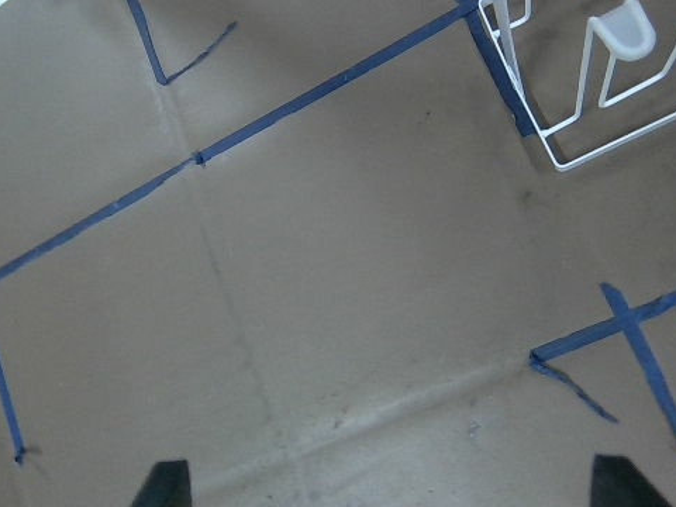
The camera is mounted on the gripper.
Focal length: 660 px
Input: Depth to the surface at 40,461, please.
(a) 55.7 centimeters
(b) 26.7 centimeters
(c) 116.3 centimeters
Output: a
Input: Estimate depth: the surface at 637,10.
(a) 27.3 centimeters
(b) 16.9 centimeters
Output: a
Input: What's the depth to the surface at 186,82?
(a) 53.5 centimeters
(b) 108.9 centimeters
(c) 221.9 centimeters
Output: a
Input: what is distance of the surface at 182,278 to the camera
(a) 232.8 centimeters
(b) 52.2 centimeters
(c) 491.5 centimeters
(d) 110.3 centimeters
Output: b
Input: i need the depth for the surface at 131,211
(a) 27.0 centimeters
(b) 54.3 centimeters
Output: b
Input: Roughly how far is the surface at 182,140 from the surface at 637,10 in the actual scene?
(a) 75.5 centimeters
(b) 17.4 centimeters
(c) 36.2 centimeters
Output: c
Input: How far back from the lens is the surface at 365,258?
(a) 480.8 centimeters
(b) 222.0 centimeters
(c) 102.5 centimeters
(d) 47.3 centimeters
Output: d
